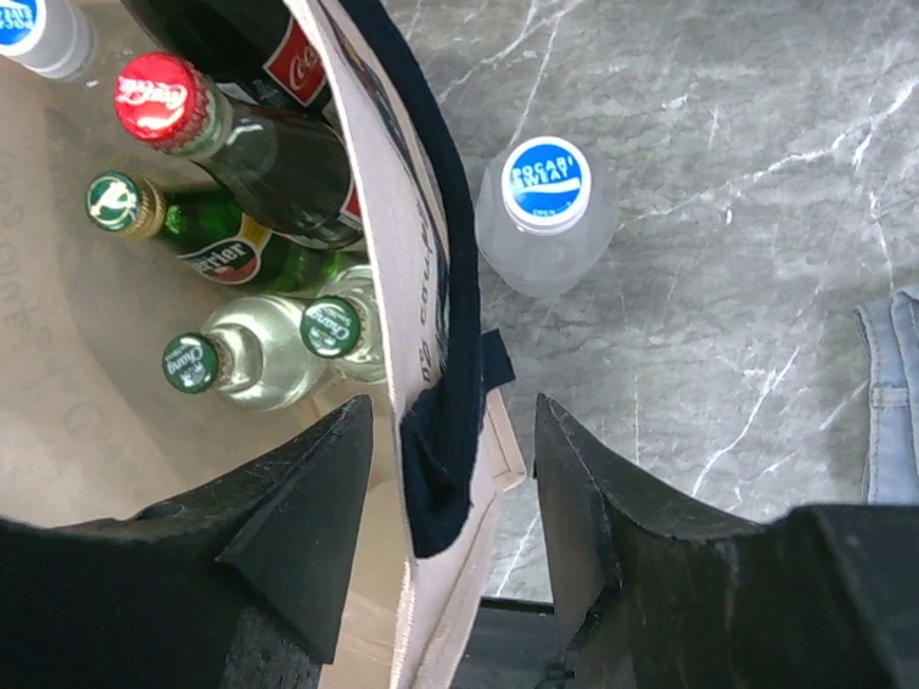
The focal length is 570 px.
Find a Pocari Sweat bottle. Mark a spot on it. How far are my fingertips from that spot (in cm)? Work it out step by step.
Where the fingertips would meet: at (449, 411), depth: about 14.9 cm
Pocari Sweat bottle: at (547, 216), depth: about 18.9 cm
Forward = object depth - fingertip depth = 18.9 - 14.9 = 4.0 cm
Right of the fingertips: about 3.1 cm
Down from the fingertips: about -6.0 cm
Total distance = sqrt(forward^2 + right^2 + down^2) = sqrt(4.0^2 + 3.1^2 + (-6.0)^2) = 7.8 cm
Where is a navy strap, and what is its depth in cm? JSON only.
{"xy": [435, 523], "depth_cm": 15.1}
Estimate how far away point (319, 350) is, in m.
0.240
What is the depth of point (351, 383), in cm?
40.7
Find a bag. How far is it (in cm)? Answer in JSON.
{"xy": [112, 444], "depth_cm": 25.5}
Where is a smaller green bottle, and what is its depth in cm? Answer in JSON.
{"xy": [198, 221], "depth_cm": 26.7}
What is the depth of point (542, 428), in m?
0.132
